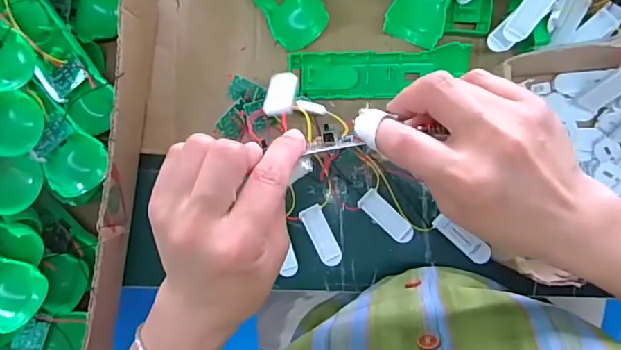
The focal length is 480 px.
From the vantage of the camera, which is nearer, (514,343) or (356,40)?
(514,343)

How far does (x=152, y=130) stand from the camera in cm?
47.5

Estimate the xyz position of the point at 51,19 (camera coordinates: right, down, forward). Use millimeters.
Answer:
(-231, -139, 425)

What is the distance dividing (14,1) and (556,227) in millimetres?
454

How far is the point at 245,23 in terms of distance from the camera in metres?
0.460

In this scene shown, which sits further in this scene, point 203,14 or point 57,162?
point 203,14

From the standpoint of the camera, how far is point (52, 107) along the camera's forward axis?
1.337ft

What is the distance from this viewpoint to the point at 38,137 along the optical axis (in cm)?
38.9

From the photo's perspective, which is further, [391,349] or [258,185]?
[391,349]

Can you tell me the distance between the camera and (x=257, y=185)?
0.751ft

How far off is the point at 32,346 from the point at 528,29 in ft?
1.647

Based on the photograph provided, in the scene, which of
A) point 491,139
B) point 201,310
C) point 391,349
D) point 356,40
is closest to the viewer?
point 491,139

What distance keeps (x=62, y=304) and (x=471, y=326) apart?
0.354 metres

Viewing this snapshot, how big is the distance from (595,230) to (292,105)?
22.2cm

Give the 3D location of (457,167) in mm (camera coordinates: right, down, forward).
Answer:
(68, -4, 221)

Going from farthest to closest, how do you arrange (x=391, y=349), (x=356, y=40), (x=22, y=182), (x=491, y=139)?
(x=356, y=40) > (x=22, y=182) > (x=391, y=349) > (x=491, y=139)

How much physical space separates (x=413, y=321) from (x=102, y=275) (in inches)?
10.23

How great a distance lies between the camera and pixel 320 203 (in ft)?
1.490

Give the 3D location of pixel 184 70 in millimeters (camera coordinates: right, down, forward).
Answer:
(-123, -101, 463)

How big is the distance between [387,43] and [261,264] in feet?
0.942

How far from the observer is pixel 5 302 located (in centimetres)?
38.9

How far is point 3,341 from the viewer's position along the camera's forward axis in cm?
40.0

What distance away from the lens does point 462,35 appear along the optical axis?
444mm
